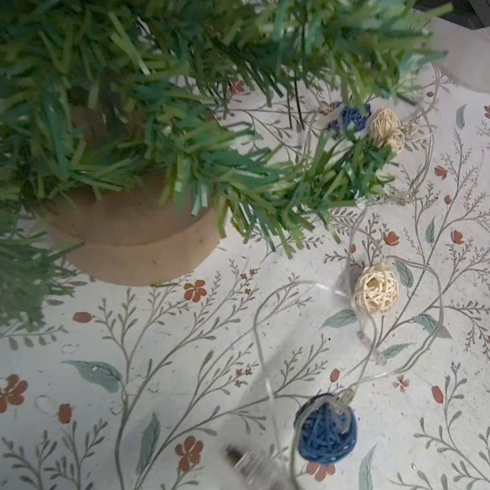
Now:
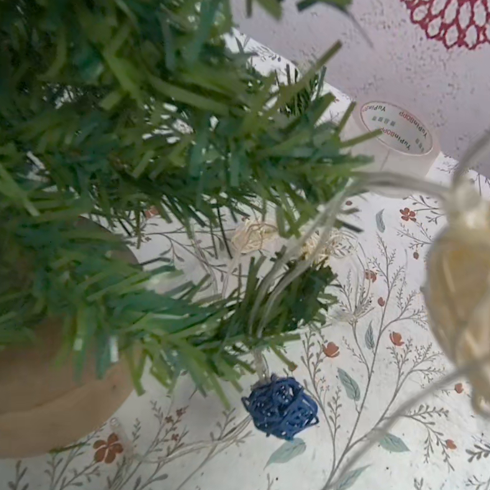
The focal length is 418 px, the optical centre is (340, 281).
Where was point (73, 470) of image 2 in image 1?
[168, 302]
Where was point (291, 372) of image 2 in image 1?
[352, 253]
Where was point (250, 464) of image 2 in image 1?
[308, 324]
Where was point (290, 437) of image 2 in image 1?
[344, 307]
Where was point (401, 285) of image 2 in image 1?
[471, 186]
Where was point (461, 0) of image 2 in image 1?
out of view
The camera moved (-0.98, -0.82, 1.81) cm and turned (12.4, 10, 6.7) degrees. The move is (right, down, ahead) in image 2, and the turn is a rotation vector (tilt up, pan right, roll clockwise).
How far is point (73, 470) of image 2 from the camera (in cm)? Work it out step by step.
In image 1: (168, 302)
Lens distortion: small, but non-square pixels can throw off triangulation
Depth by eye ≈ 20.2 cm
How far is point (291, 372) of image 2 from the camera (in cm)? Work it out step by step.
In image 1: (352, 253)
Lens distortion: small, but non-square pixels can throw off triangulation
Depth by eye ≈ 27.0 cm
